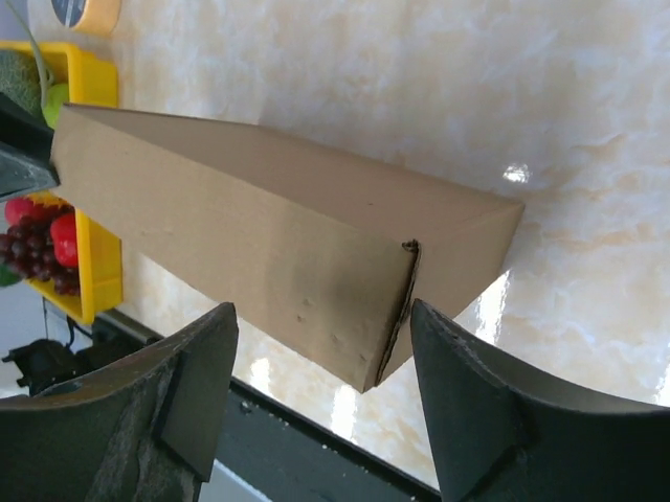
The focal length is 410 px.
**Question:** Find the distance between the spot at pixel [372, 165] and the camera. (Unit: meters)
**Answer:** Looks like 0.302 m.

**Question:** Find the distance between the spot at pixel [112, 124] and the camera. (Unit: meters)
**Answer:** Looks like 0.236 m.

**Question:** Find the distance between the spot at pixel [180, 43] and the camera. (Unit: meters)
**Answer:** Looks like 0.453 m.

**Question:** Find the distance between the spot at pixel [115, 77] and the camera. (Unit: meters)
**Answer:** Looks like 0.528 m.

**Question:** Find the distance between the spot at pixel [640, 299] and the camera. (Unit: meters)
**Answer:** Looks like 0.254 m.

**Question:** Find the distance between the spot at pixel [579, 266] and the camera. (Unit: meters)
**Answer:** Looks like 0.270 m.

